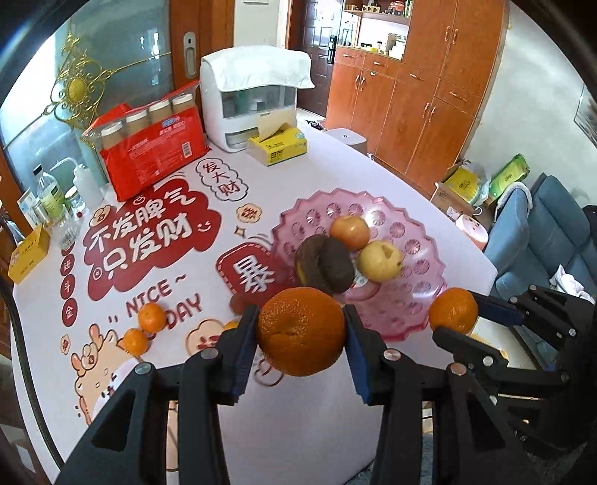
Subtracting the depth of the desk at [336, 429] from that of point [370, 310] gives 93 millimeters.
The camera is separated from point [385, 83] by 1406 millimeters.
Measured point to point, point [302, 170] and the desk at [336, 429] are 545 millimeters apart.
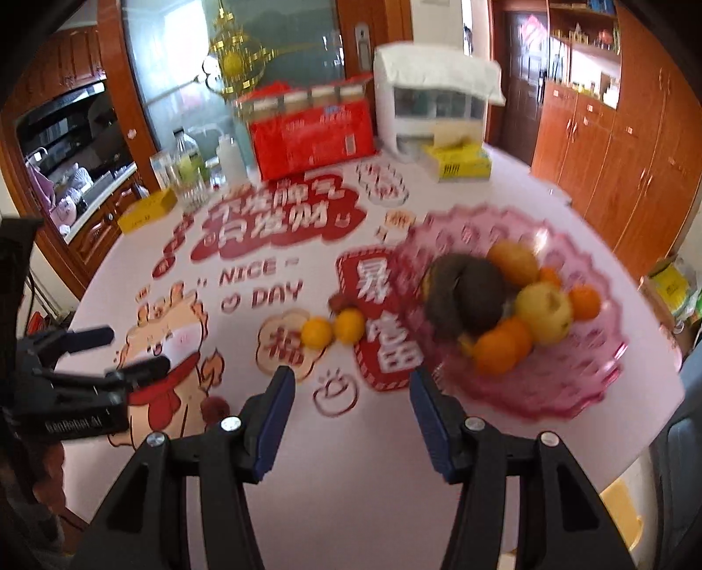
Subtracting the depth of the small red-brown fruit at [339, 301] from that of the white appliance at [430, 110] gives 183 millimeters.
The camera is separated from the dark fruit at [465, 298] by 243 millimeters.
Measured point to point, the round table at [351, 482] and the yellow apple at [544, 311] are 240 millimeters apart.
